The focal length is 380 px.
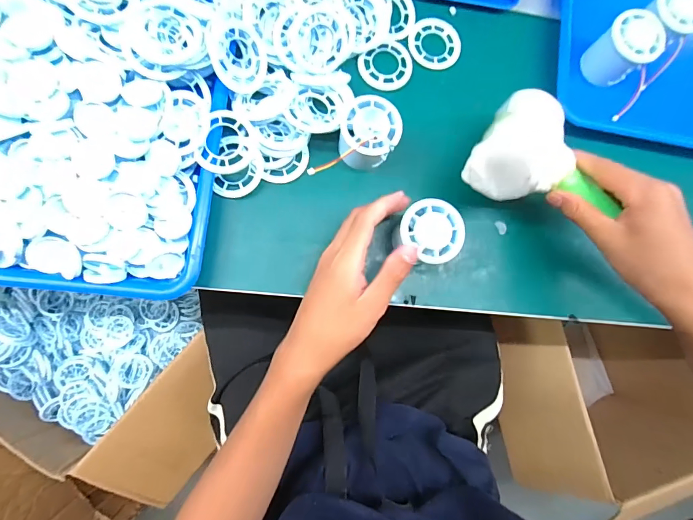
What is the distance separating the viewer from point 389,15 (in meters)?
0.392

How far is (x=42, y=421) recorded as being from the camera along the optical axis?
699mm

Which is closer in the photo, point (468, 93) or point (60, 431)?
point (468, 93)

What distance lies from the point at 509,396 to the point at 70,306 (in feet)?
2.965

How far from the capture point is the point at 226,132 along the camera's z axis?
13.90 inches

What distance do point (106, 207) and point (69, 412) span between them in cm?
58.6

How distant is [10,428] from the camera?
2.162 ft

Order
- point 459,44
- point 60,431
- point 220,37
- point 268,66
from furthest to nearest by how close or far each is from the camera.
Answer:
1. point 60,431
2. point 459,44
3. point 268,66
4. point 220,37

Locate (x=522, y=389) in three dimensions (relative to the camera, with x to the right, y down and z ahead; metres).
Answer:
(0.370, 0.270, 0.785)

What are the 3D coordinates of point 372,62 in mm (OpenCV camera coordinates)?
(28, -209, 393)

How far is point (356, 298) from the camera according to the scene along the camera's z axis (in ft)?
0.990

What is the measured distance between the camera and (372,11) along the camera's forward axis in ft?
1.248

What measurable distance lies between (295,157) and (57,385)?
67.2 cm

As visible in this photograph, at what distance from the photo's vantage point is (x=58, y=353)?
762 mm

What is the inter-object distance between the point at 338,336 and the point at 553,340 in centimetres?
59.4

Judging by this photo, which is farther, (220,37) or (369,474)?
(369,474)

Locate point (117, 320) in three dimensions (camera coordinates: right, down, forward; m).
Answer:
(-0.426, 0.113, 0.723)

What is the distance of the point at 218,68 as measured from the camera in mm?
327

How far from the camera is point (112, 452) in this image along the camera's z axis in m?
0.603

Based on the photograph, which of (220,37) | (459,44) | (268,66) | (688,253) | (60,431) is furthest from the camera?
(60,431)

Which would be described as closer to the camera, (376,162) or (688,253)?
(688,253)

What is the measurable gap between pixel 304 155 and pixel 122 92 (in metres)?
0.161

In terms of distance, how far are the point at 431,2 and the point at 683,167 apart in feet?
1.502
